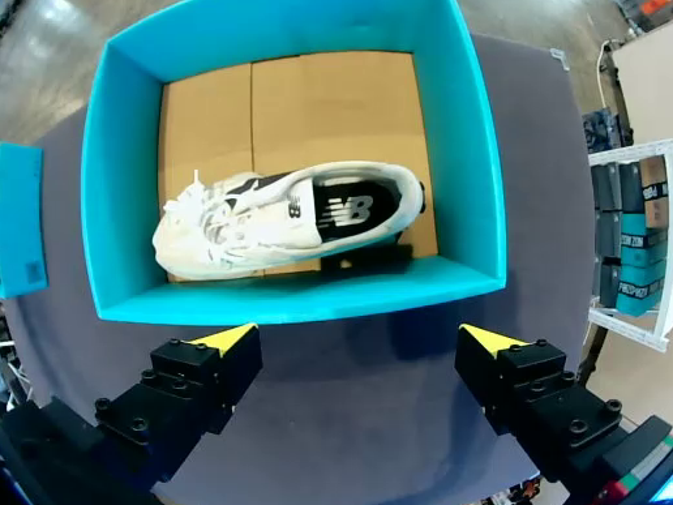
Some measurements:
Query: How wide does the white sneaker at (235, 227) measure? Report lengths in m.
Result: The physical width of the white sneaker at (235, 227) comes out to 0.071 m.
Query: Give me the depth of the white sneaker at (235, 227). Report lengths in m.
Result: From the look of it, the white sneaker at (235, 227) is 0.218 m from the camera.
Query: How far is the black insole at (351, 209) from where the picture was taken? Report lengths in m.
Result: The black insole at (351, 209) appears at a camera distance of 0.267 m.
